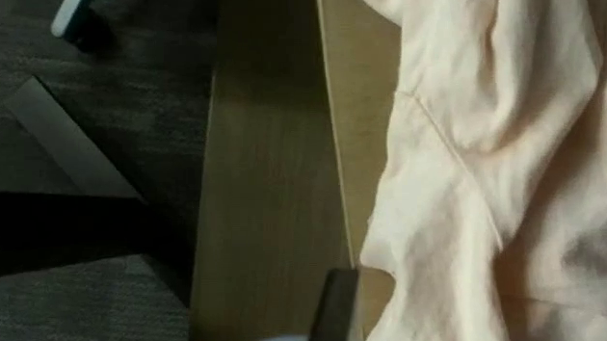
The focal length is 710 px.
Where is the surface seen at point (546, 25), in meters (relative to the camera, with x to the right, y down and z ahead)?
(0.079, -0.048, 0.224)

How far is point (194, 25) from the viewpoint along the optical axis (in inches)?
51.19

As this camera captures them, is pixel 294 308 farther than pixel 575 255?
Yes

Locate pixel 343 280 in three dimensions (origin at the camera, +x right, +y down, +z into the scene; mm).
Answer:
(8, 23, 147)

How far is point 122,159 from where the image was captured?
130.2cm

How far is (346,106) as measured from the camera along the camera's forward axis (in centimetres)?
26.9

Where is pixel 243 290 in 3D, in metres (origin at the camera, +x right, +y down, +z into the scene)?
(-0.043, 0.089, 0.536)

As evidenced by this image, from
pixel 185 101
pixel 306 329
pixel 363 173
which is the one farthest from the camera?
pixel 185 101

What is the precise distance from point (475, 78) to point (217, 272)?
35.2 cm

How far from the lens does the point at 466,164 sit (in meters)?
0.23

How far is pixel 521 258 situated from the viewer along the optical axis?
23.0 cm

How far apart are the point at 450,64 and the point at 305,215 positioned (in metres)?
0.32

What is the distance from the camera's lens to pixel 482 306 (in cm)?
22.3

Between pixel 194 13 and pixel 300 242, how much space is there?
2.809 ft

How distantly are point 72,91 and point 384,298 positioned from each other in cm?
115.8

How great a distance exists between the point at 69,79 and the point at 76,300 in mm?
385

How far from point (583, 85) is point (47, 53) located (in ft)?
4.06

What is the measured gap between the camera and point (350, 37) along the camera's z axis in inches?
10.66

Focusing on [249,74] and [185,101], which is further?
[185,101]

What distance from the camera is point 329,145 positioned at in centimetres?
53.5

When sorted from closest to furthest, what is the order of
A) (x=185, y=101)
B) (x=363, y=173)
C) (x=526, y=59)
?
(x=526, y=59) → (x=363, y=173) → (x=185, y=101)

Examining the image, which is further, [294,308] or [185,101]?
[185,101]

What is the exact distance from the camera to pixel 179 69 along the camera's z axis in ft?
4.26
